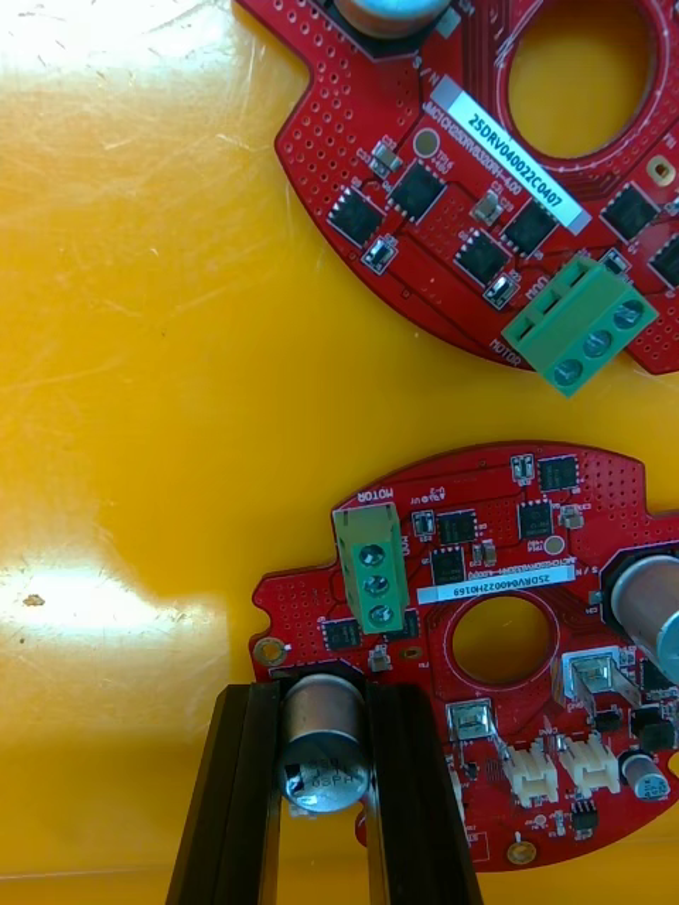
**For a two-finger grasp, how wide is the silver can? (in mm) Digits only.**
14

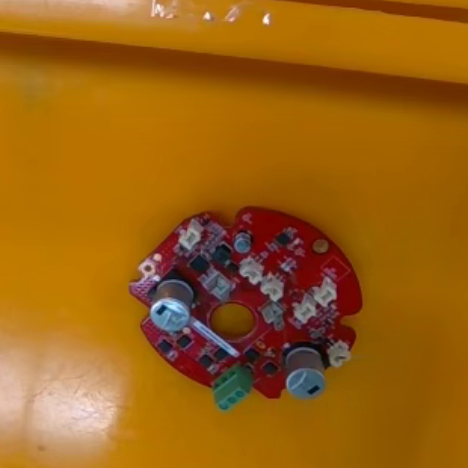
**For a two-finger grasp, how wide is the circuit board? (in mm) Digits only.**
89

